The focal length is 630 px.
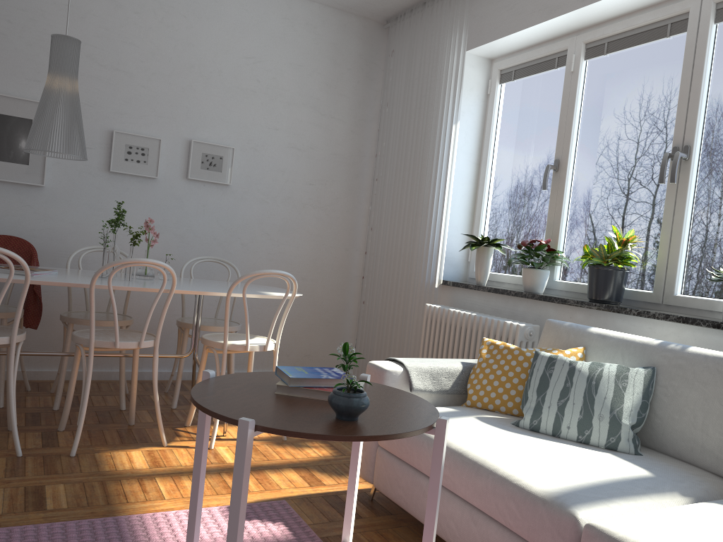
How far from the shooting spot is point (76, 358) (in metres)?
3.09

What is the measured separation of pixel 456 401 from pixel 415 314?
1.59m

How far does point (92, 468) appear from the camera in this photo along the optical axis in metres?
2.70

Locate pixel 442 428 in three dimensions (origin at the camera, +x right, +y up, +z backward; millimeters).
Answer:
(187, -340, -1450)

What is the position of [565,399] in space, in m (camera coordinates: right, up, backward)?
(0.74, -0.43, -2.28)

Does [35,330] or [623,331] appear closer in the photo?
[623,331]

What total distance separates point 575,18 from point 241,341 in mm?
2518

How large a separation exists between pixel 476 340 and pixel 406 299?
936 millimetres

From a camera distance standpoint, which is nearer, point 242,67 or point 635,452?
point 635,452

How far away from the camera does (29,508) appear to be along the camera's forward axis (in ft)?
7.44

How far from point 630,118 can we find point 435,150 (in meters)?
1.30

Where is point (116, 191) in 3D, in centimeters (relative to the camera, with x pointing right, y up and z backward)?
(-165, 61, -422)

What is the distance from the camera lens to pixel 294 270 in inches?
192

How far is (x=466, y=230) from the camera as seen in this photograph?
4258mm

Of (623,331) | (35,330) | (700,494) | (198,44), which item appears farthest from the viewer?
(198,44)

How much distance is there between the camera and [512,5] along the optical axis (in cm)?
374

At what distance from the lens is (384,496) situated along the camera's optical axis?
275 cm

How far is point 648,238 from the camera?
3.10 metres

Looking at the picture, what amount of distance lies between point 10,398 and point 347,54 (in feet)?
11.4

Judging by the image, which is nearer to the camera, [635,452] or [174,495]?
[635,452]

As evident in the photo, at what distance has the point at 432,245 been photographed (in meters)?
4.16

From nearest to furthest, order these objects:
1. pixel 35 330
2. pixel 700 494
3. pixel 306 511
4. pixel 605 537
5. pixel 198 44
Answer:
pixel 605 537, pixel 700 494, pixel 306 511, pixel 35 330, pixel 198 44

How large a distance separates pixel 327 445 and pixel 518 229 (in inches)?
69.7
